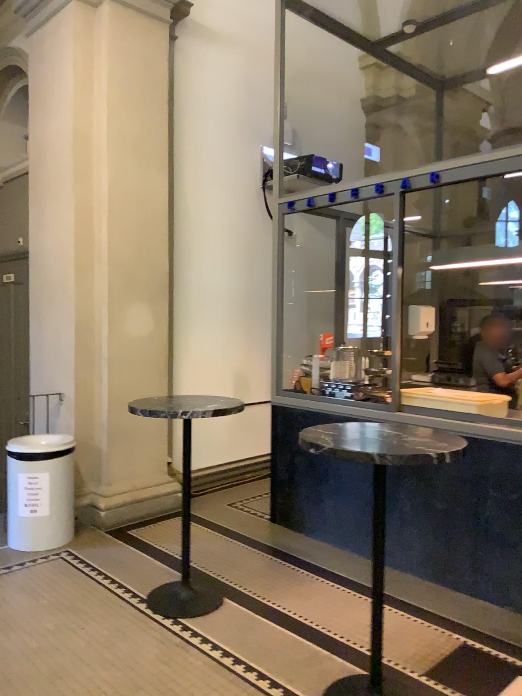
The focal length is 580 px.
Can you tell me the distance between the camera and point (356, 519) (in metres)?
3.91

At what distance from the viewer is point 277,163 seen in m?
4.42

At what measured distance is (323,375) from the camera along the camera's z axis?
453 cm

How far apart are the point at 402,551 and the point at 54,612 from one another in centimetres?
207

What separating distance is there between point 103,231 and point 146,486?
2.04 meters

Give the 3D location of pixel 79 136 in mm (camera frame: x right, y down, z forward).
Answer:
(-1403, -1584, 4477)

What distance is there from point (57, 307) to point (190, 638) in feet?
8.92

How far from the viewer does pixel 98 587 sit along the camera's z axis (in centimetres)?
337

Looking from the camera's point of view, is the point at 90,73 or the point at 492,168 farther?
the point at 90,73

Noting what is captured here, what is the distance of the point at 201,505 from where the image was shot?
4.79 metres

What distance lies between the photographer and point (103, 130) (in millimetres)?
4395

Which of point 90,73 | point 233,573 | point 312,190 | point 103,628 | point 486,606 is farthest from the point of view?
point 90,73

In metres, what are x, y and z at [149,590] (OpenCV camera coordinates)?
(-0.64, 1.44, 3.33)

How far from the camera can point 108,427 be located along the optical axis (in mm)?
4445

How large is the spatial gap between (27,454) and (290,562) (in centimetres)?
190

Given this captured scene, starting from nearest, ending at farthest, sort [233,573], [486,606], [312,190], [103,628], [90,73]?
1. [103,628]
2. [486,606]
3. [233,573]
4. [312,190]
5. [90,73]

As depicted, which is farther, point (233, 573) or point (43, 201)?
point (43, 201)

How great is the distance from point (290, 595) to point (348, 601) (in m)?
0.32

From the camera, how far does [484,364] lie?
4496mm

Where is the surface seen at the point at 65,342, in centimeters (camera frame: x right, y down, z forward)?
(-151, 2, 449)

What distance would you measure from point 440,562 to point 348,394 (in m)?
1.27

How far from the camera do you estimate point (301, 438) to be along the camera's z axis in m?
2.30

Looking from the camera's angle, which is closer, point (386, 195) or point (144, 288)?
point (386, 195)
